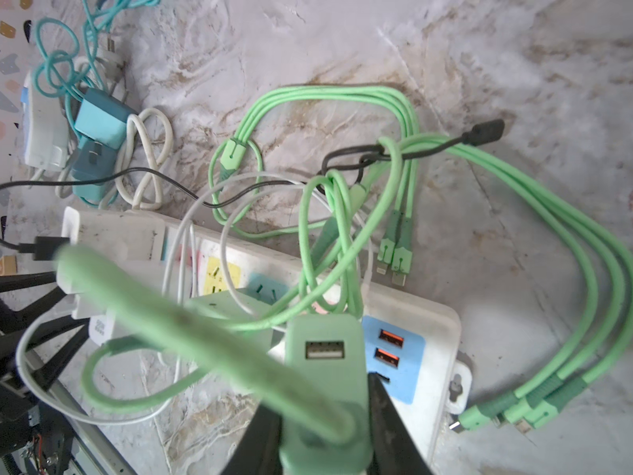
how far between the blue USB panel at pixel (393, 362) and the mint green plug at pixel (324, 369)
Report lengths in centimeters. 7.4 cm
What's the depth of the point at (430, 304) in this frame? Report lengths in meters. 0.143 m
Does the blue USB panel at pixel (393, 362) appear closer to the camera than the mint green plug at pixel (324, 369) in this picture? No
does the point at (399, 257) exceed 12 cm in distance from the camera Yes
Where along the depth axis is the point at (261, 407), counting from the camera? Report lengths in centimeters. 7.7 cm
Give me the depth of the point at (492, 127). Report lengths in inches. 5.4 in
